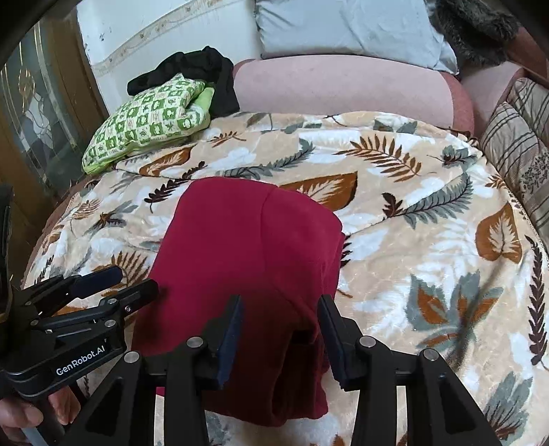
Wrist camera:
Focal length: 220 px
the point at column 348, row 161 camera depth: 39 centimeters
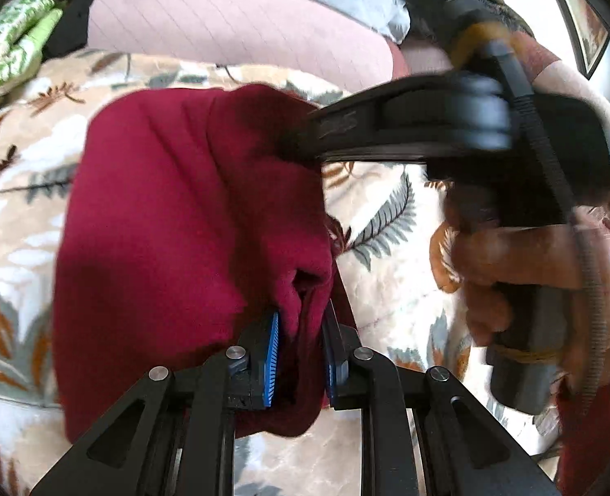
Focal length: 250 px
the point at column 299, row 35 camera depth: 33 centimeters
